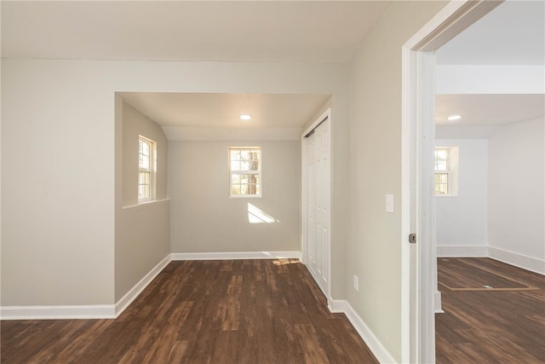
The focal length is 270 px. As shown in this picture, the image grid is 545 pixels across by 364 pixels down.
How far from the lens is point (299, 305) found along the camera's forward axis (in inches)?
114

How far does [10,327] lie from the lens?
245cm

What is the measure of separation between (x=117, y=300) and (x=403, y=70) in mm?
3177

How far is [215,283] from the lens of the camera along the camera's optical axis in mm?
3539

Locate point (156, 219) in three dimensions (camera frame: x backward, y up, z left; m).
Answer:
(-3.91, -0.53, 1.66)

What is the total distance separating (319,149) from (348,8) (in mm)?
1741

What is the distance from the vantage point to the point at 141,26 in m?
2.12

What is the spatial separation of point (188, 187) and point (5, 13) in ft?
9.92

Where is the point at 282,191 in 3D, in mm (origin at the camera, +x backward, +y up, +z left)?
(-4738, -162, -169)

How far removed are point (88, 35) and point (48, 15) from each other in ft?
0.91

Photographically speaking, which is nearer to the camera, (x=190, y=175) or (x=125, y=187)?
(x=125, y=187)

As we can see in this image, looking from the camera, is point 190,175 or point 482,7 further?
point 190,175

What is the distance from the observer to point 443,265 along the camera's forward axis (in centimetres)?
444

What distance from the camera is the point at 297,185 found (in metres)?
4.73

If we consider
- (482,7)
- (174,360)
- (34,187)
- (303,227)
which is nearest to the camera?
(482,7)

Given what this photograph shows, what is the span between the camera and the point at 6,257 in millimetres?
2619

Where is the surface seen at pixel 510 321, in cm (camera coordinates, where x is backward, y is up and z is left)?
(-259, -132, -225)

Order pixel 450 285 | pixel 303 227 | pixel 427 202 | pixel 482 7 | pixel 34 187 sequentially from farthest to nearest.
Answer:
pixel 303 227 → pixel 450 285 → pixel 34 187 → pixel 427 202 → pixel 482 7

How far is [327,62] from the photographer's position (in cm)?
277

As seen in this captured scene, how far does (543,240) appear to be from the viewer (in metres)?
4.02

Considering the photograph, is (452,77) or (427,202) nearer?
(427,202)

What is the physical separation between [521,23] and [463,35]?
359 millimetres

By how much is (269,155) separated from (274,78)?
80.9 inches
